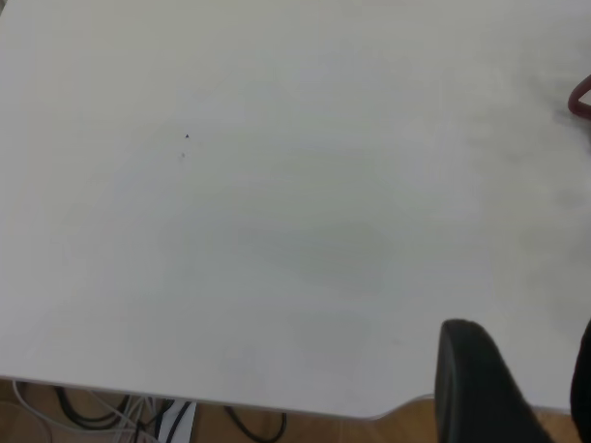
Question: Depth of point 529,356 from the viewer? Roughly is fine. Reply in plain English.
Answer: Looks like 472 millimeters.

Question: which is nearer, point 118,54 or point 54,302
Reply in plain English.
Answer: Point 54,302.

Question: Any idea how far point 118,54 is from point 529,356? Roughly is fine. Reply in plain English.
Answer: Best guess: 475 millimeters.

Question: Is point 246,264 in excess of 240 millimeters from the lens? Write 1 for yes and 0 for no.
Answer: 1

